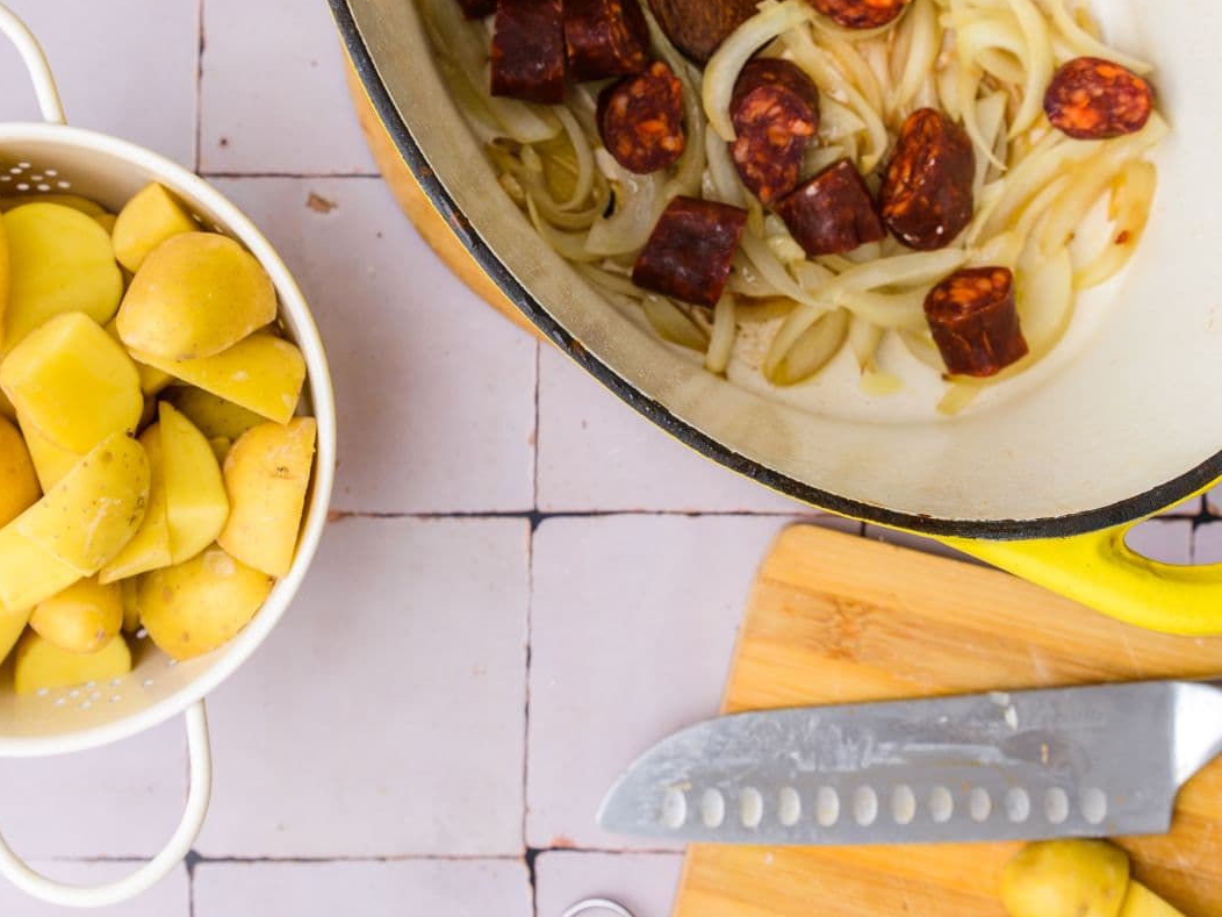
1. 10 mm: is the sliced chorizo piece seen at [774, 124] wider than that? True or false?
True.
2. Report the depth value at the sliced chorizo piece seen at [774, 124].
593 mm.
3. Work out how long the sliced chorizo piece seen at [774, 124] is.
41 mm.
